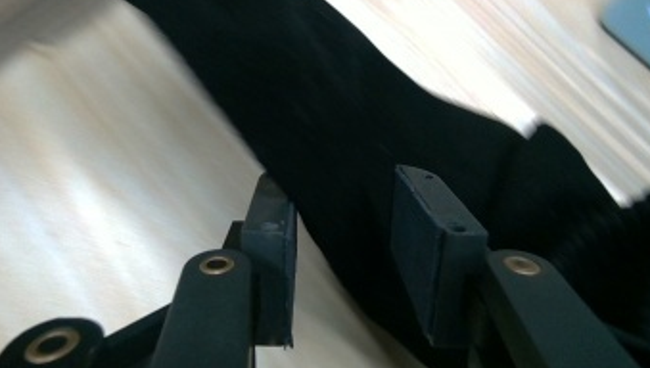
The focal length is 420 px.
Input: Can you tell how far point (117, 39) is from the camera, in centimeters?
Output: Estimated at 15.0 centimeters.
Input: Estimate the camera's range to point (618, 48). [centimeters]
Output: It's about 16.1 centimeters away.
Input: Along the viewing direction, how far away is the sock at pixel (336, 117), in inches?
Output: Its depth is about 5.5 inches.
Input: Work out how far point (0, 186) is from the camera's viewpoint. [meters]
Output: Point (0, 186) sits about 0.135 meters away.
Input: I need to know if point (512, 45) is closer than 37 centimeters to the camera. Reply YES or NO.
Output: YES
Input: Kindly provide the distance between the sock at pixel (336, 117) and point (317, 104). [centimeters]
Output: About 0.8 centimeters.
